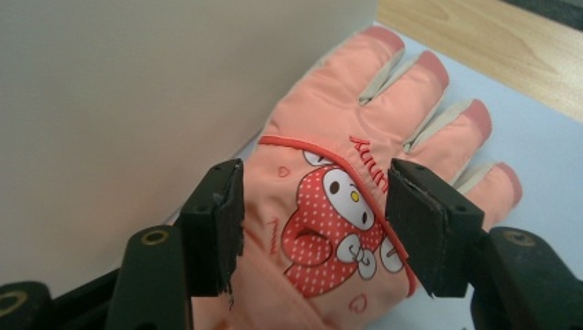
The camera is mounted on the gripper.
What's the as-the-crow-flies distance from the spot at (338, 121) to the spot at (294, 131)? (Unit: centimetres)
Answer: 1.8cm.
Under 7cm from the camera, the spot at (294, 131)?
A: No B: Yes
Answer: A
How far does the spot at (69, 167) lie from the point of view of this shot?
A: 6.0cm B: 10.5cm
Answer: B
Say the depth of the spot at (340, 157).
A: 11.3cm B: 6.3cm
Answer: A
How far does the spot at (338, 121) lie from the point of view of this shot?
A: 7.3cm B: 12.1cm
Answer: B
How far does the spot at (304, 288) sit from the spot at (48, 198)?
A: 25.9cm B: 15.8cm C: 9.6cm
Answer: C
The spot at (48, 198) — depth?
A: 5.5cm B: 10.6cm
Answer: B
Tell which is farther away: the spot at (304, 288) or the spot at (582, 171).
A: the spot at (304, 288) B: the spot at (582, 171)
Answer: B
